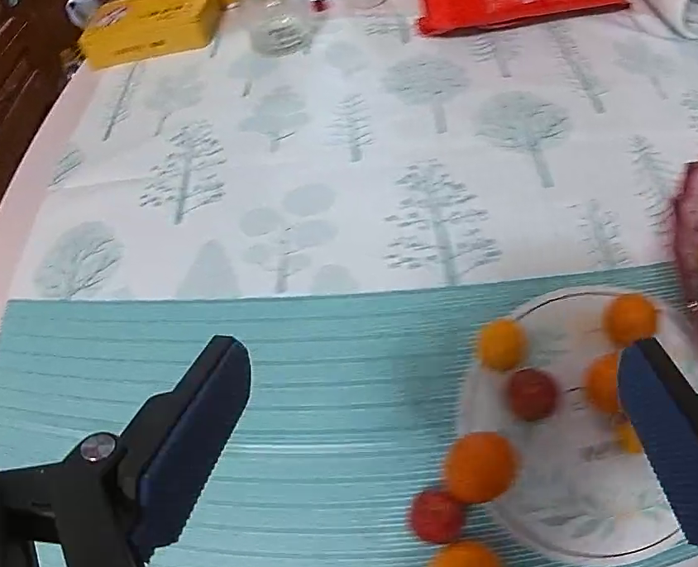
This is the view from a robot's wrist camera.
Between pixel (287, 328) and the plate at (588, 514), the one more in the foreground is the plate at (588, 514).
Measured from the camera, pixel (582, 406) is 315 millimeters away.
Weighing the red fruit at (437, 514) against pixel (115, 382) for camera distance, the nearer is the red fruit at (437, 514).
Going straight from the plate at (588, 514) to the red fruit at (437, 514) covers 102 millimeters.
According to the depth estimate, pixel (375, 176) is 437 millimeters from the camera.
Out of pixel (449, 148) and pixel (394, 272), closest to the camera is pixel (394, 272).
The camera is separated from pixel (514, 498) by 292 millimeters.
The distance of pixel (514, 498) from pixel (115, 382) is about 297 millimeters.
